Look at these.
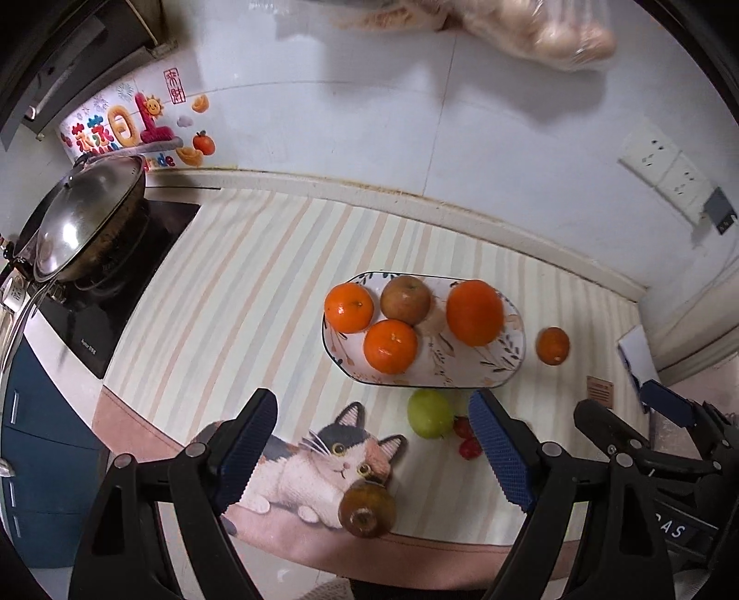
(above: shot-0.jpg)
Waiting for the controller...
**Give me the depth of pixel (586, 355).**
37.9 cm.

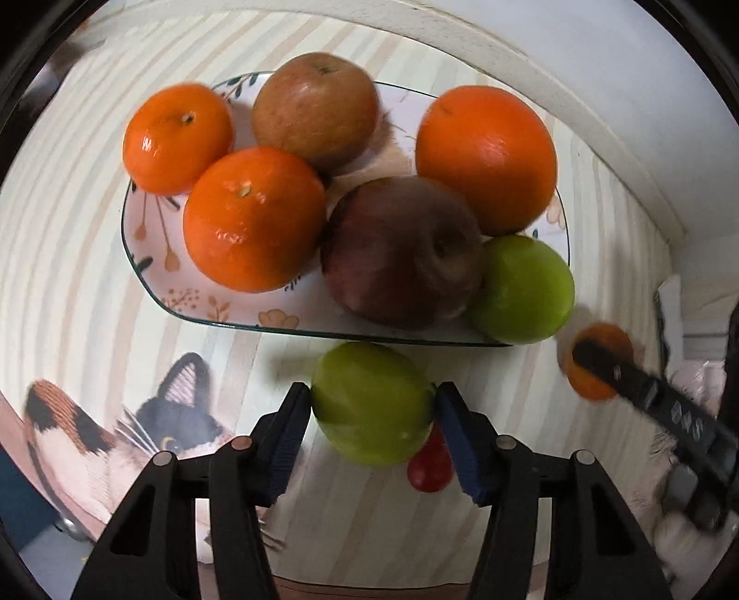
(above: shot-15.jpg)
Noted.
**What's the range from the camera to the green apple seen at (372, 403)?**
10.4 cm.

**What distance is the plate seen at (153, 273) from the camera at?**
10.8 cm.

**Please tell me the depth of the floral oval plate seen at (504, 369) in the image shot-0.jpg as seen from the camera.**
34.5 cm.

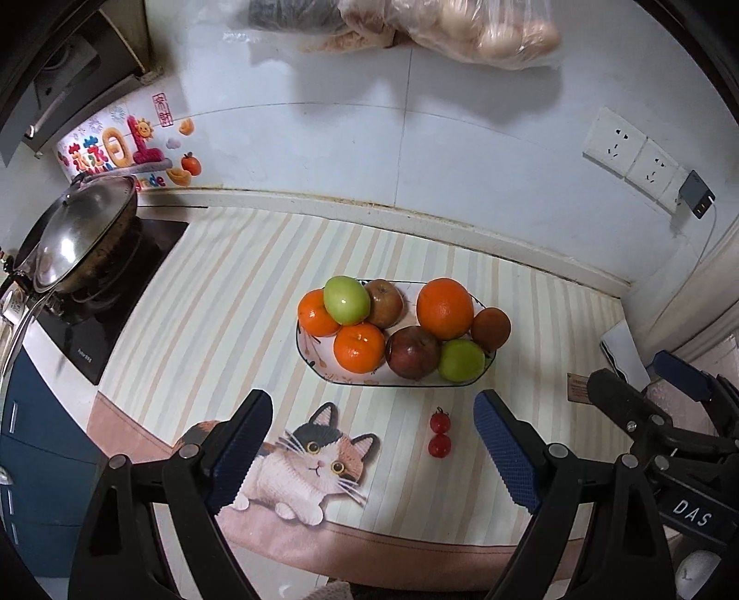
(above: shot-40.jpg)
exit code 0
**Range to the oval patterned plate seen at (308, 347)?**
36.9 cm.

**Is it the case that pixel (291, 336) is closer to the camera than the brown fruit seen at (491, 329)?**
No.

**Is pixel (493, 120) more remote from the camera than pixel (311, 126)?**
No.

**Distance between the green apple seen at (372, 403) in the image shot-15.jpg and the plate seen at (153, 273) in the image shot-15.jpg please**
12.0 cm.

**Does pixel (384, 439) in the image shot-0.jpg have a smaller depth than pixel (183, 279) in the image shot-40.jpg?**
Yes.

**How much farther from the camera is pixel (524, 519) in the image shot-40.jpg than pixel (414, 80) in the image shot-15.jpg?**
9.1 cm.

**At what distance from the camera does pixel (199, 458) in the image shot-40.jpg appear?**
6.5 cm.

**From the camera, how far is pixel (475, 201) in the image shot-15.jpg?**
11.2 cm.

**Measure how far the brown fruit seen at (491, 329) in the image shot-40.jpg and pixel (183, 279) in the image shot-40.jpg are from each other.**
52.0 cm.

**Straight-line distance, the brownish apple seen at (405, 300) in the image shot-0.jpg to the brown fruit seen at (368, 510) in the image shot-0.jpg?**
24.0 cm.

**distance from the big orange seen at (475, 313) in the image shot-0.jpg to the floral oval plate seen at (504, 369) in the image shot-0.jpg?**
9.6 cm.

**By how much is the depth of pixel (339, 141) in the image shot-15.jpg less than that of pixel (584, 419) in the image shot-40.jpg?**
22.8 cm.

